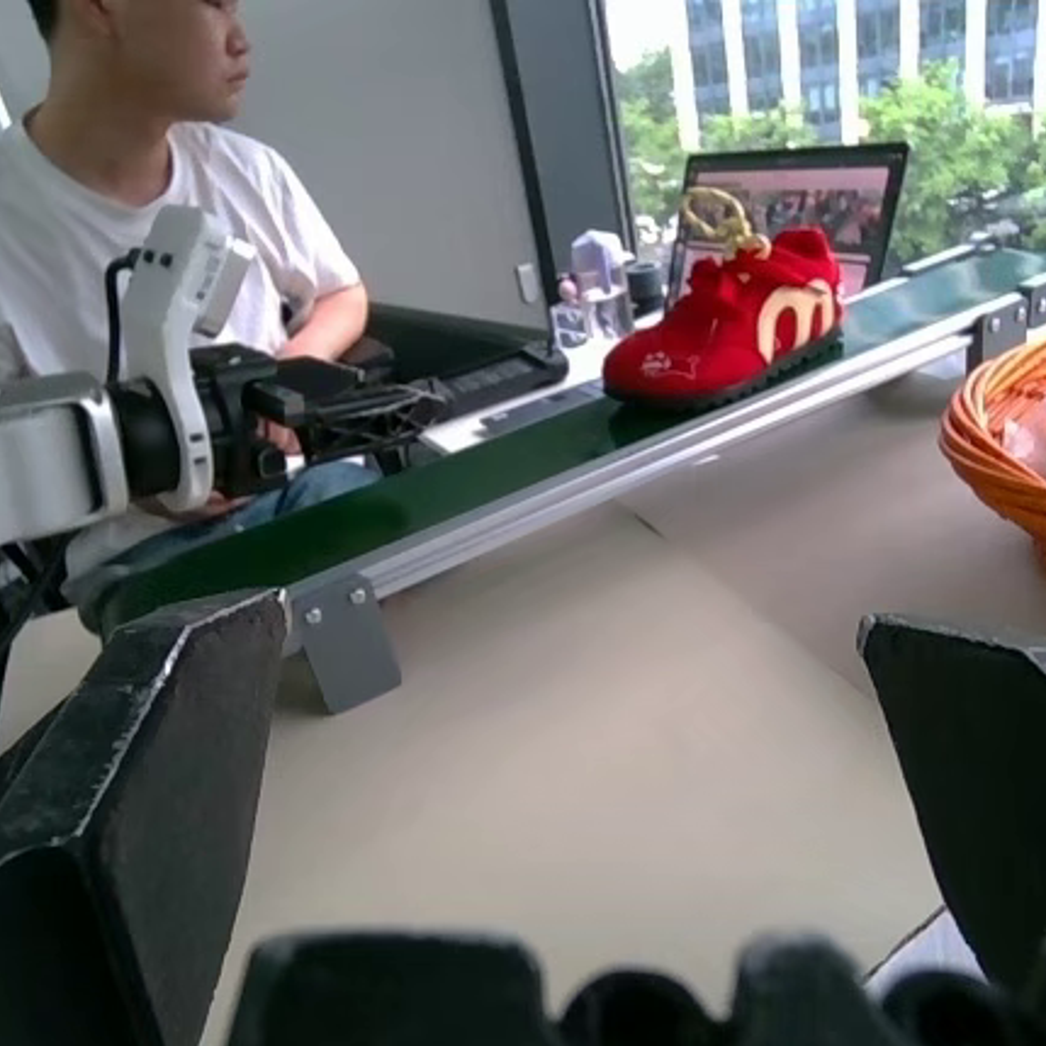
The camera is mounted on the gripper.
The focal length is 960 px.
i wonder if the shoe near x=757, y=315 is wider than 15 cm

no

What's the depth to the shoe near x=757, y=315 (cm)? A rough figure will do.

Approximately 55 cm.

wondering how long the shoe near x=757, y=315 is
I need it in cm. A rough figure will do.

Looks like 16 cm.

